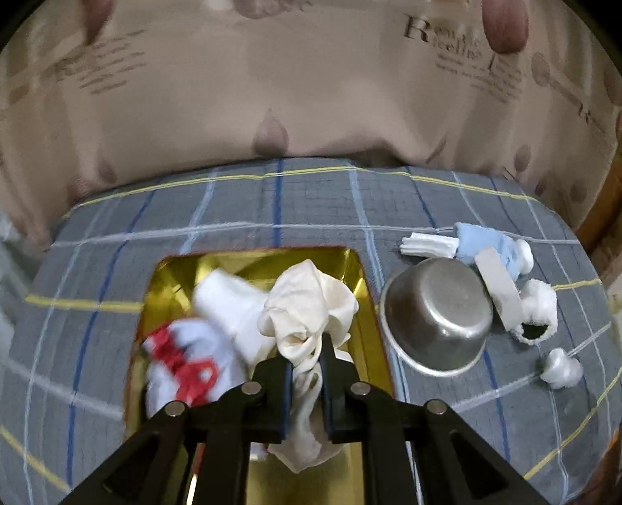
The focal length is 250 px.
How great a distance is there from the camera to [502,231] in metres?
0.318

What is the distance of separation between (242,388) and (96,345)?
22.6 centimetres

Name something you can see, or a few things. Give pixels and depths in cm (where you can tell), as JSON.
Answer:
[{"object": "checked bedspread", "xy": [307, 204], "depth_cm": 31.6}, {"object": "white-and-red garment", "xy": [185, 362], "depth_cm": 14.8}, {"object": "gold tin", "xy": [173, 273], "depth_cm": 19.9}, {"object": "fluffy white sock", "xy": [538, 309]}, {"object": "blue cloth", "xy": [481, 245]}, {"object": "small white ball", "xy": [560, 368]}]

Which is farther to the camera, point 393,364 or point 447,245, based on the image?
point 447,245

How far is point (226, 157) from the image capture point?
348 millimetres

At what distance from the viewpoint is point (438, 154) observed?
1.222 ft

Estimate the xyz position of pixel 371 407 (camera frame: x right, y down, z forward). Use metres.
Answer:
(0.018, 0.045, 0.062)

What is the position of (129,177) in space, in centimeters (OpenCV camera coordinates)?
(-30.9, -13.6, 33.0)

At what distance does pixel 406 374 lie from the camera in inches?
7.20

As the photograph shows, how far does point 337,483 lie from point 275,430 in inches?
5.34

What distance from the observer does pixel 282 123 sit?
12.82 inches

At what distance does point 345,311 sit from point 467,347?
0.141 meters

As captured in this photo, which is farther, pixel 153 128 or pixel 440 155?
pixel 440 155

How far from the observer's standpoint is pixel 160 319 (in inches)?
6.90

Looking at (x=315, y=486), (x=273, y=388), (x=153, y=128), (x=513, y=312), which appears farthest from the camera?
(x=153, y=128)

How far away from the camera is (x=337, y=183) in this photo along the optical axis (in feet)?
1.125

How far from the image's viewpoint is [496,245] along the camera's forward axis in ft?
0.829

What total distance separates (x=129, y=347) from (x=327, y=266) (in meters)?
0.205
